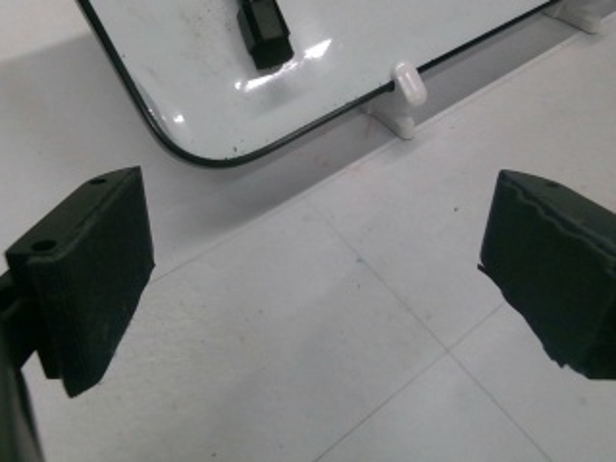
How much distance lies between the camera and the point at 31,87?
243 millimetres

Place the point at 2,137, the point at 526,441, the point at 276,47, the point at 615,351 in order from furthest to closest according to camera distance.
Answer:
the point at 2,137, the point at 276,47, the point at 526,441, the point at 615,351

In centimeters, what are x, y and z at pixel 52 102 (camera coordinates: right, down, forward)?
(-14.9, -7.5, 23.6)

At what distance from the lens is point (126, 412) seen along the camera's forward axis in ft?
0.462

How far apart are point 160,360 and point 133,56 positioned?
0.375 feet

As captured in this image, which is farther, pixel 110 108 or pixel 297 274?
pixel 110 108

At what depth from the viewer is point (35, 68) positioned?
254 millimetres

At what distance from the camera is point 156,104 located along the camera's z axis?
0.515ft

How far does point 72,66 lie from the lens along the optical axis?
0.255 meters

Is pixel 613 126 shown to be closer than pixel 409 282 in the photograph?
No

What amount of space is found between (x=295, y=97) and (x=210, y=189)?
0.059 metres

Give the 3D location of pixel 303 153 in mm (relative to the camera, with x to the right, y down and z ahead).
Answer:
(-3, -40, 213)

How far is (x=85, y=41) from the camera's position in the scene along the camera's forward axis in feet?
0.890

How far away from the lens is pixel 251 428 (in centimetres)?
14.0

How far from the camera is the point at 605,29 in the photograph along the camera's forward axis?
11.00 inches

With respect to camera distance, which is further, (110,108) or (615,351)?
(110,108)

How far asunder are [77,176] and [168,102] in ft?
0.263

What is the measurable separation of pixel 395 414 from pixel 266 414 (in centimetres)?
4.4

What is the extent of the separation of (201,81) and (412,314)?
12.5 centimetres

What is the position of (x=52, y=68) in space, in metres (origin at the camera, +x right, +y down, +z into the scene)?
(-0.161, -0.103, 0.254)

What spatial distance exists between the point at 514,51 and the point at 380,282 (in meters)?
0.190

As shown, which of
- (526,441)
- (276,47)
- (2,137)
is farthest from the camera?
(2,137)

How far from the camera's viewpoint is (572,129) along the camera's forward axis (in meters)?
0.226
